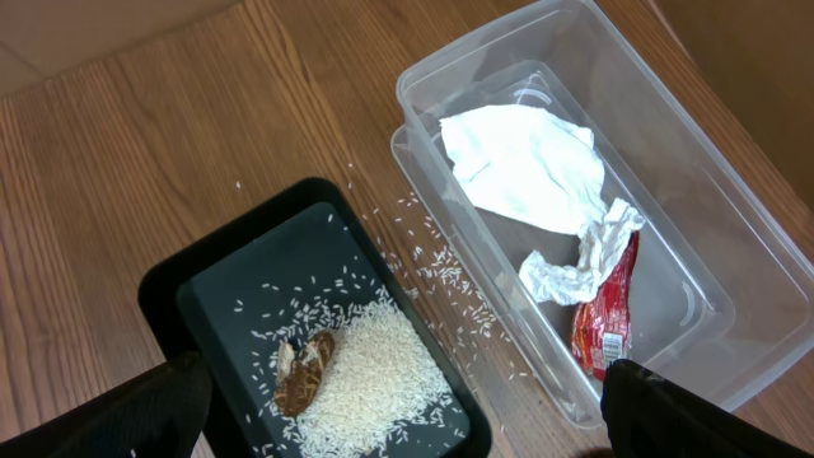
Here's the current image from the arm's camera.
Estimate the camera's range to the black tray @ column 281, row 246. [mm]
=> 385
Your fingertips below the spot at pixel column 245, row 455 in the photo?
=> no
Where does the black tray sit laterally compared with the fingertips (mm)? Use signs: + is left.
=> +118
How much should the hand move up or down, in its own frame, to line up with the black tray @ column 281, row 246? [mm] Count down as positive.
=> +110
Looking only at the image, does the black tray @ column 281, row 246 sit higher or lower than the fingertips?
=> higher
